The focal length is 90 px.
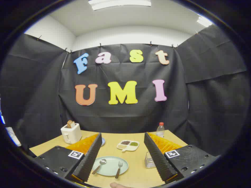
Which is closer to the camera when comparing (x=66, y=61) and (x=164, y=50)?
(x=66, y=61)

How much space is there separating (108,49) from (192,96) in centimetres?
140.8

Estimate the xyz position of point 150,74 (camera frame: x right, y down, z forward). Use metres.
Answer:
(0.335, -0.296, 1.076)

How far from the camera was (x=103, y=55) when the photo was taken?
109.5cm

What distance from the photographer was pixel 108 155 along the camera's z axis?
1.346 ft

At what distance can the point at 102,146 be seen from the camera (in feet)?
1.751

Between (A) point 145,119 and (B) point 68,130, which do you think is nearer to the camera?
(B) point 68,130

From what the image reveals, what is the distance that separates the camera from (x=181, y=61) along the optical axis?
1.002m

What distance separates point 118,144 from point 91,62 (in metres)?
1.182

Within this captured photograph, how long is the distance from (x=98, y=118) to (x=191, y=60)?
1519 mm

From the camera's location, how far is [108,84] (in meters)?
1.048

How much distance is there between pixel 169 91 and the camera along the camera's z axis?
1025 mm

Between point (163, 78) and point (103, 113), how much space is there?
0.942 m

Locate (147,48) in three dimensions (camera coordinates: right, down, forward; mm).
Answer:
(345, -834, 1131)

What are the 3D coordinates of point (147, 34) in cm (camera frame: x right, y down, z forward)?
(40.9, -128.2, 117.0)

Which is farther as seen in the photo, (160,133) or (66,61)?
(66,61)

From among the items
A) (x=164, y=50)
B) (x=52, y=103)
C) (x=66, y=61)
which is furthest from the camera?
(x=164, y=50)

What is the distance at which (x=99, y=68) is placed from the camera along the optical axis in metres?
1.063

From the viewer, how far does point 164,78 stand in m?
1.046

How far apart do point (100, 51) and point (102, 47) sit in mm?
89

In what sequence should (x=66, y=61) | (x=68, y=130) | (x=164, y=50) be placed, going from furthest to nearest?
(x=164, y=50)
(x=66, y=61)
(x=68, y=130)

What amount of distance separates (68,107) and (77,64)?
2.386 ft

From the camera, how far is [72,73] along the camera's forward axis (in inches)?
39.82
